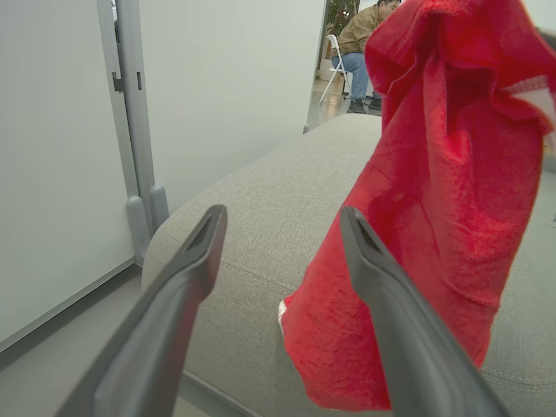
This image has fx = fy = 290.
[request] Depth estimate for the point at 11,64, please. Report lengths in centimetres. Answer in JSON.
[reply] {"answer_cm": 36.8}
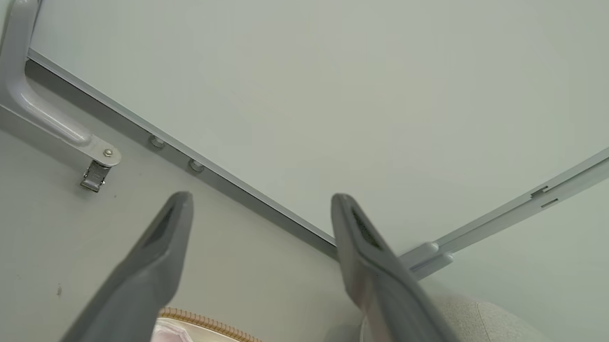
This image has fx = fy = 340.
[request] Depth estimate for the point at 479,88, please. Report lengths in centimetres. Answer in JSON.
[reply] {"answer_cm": 61.9}
